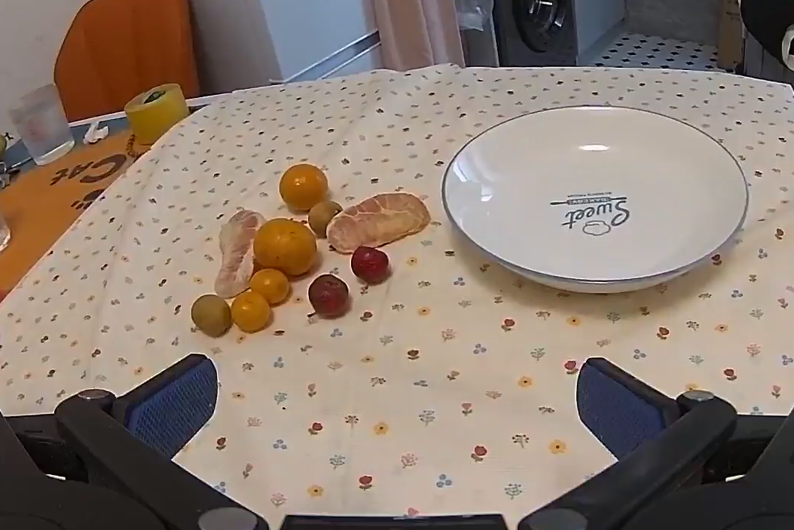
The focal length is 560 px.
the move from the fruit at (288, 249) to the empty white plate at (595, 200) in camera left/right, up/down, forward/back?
right: 0.213 meters, then up: 0.034 meters, then forward: 0.013 meters
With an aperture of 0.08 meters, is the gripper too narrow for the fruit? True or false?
false
